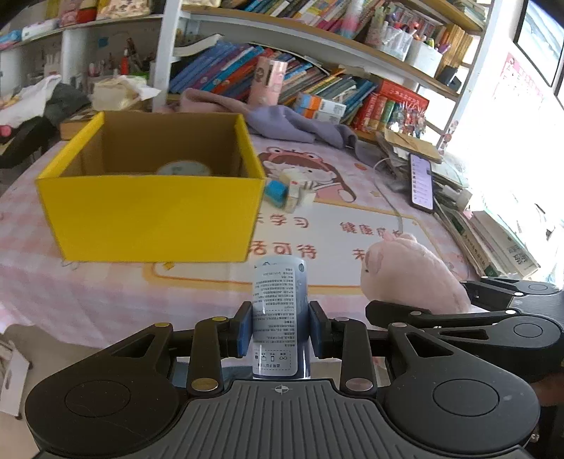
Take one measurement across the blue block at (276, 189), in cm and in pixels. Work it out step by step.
Real size ≈ 4.1 cm
Opposite edges: (272, 204), (279, 181)
Size in pixels = √((279 − 272)² + (204 − 181)²) = 24 px
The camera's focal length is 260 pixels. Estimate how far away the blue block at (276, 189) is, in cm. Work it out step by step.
Distance from the camera = focal length × real size / size in pixels = 260 × 4.1 / 24 = 44.4 cm
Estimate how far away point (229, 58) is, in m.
0.621
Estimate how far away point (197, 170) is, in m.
0.366
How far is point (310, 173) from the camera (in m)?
0.547
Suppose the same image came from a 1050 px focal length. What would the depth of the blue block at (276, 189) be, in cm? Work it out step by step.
Distance from the camera = focal length × real size / size in pixels = 1050 × 4.1 / 24 = 179.4 cm
